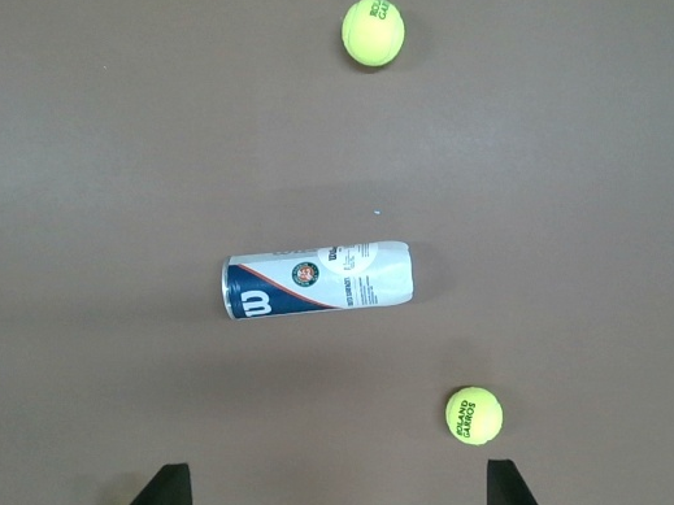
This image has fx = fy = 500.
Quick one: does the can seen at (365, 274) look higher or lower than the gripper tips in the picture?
higher
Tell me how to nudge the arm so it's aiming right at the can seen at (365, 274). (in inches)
right by 0.2 inches and up by 1.1 inches
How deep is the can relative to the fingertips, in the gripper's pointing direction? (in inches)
15.7 inches
